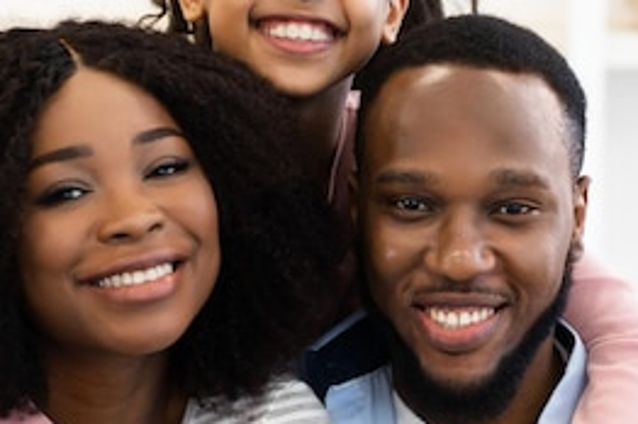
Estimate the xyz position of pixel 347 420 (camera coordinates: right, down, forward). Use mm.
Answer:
(23, 170, 1648)

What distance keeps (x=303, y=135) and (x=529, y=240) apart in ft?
1.11

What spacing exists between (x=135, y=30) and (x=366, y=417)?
1.22ft

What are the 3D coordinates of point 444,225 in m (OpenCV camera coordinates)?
(0.10, 0.01, 1.55)

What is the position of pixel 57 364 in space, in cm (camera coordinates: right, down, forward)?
(-20, 12, 156)

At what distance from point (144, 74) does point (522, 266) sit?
32 centimetres

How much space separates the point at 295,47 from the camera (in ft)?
5.97

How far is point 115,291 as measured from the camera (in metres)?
1.45

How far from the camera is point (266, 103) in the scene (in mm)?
1581

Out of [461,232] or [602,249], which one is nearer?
[461,232]

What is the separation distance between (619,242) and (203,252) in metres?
2.12

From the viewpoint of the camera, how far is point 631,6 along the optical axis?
10.8 feet

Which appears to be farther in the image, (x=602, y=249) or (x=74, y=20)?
(x=602, y=249)

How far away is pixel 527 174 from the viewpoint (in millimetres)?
1548

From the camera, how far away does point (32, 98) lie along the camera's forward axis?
1.45 meters

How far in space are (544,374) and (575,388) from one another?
3 cm

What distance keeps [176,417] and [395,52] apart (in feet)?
1.12

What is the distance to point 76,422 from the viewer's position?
1.56 m

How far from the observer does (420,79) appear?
5.18 feet

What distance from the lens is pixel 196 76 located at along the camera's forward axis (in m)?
1.53
